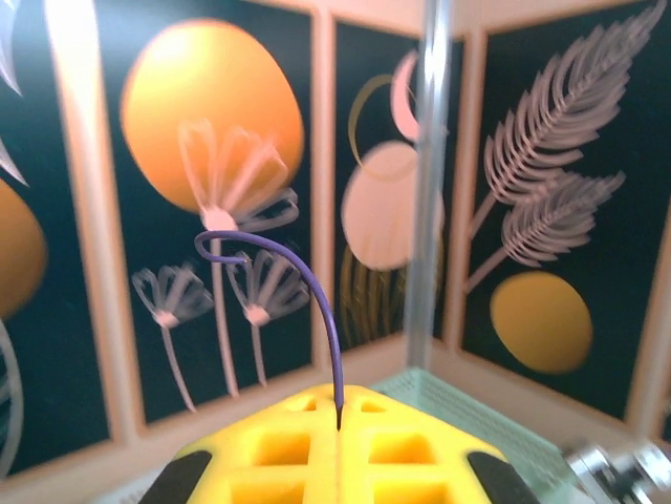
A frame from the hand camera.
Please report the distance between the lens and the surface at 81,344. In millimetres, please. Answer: Looks like 540 mm.
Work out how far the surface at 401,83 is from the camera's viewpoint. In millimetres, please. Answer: The camera is 780 mm from the surface at 401,83.
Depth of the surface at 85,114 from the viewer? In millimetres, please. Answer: I'd say 491 mm.
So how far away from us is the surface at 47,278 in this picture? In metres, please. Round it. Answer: Its depth is about 0.50 m.
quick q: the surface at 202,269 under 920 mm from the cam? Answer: yes
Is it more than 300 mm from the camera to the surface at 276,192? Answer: yes
